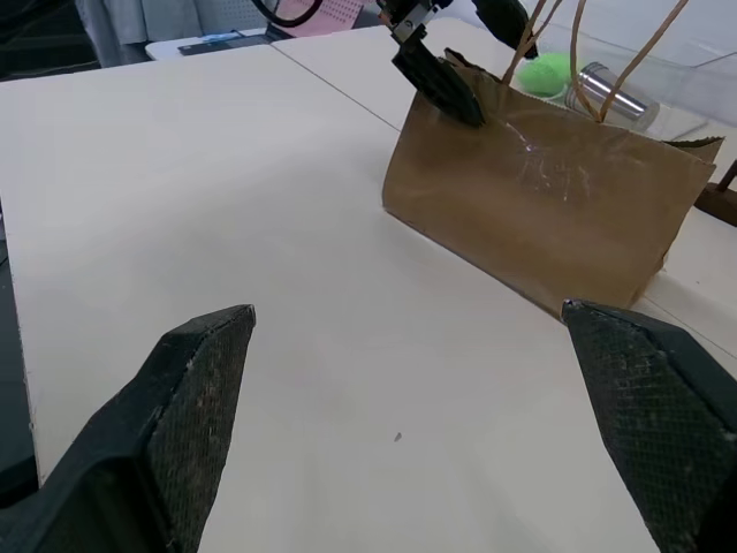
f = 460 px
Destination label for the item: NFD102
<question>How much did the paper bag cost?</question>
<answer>Can't tell from the photo.</answer>
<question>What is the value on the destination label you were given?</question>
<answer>NFD102</answer>
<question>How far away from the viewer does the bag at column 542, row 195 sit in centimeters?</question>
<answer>About 30.2 centimeters.</answer>
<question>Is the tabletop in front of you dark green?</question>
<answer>No, the tabletop in front of you is white.</answer>
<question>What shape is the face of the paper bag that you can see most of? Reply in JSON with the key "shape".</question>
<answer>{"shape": "rectangular"}</answer>
